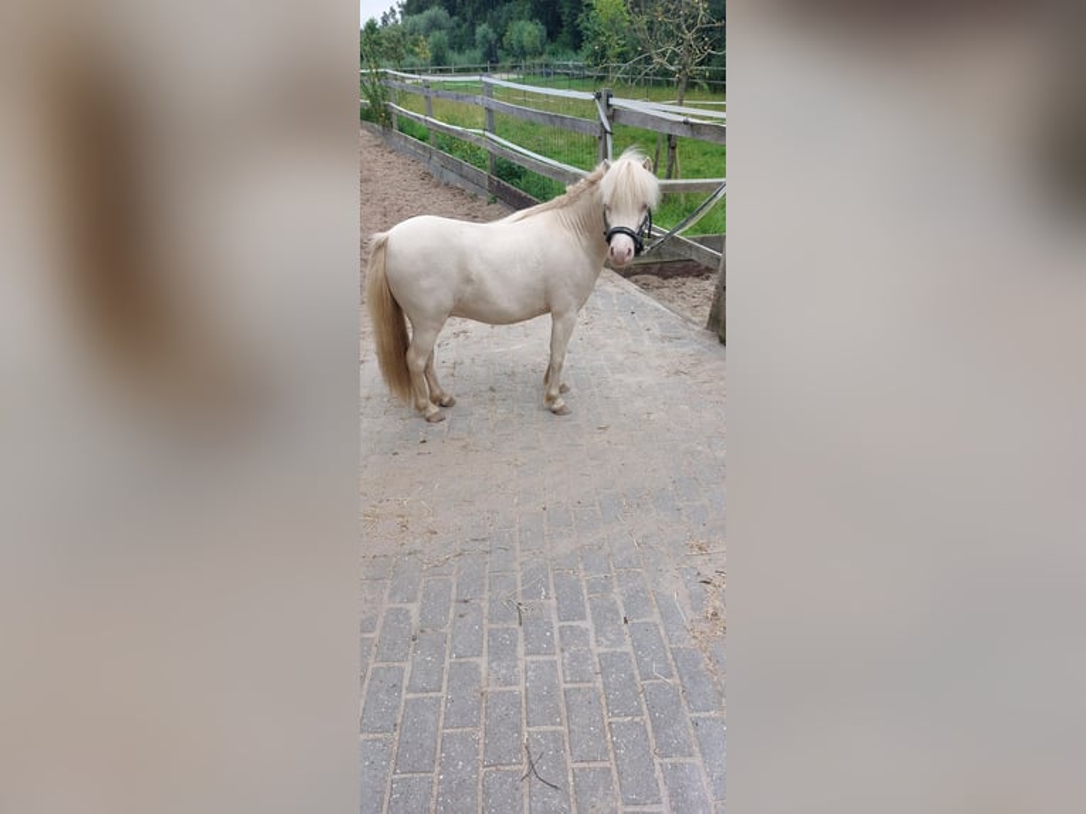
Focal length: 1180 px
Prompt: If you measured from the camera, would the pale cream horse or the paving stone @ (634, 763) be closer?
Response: the paving stone

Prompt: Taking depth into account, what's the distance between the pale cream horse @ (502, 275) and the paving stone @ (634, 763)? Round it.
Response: ~2.0 meters

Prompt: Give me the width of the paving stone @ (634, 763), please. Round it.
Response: ~0.1 meters

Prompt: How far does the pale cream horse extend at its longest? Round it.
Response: ~1.2 meters

